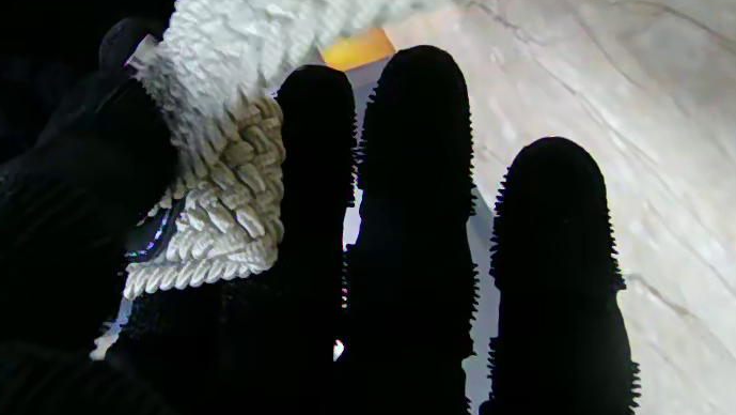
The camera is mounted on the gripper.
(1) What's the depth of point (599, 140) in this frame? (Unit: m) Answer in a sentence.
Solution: The camera is separated from point (599, 140) by 0.289 metres.
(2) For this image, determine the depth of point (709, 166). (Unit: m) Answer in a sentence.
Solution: Seen from the camera, point (709, 166) lies at a depth of 0.229 metres.
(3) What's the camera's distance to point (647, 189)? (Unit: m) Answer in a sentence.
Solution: The distance from the camera to point (647, 189) is 0.273 metres.
